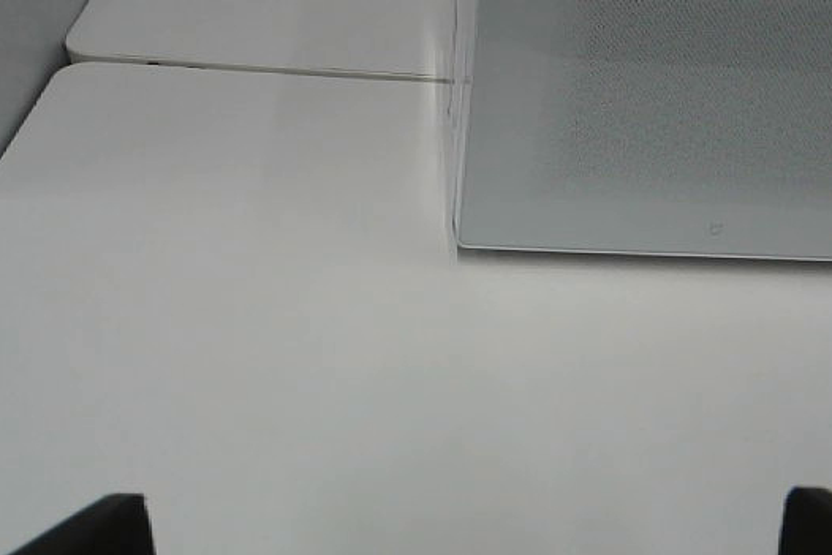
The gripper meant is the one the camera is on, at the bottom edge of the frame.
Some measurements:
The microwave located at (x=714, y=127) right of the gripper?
yes
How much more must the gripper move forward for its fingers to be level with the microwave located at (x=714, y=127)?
35 cm
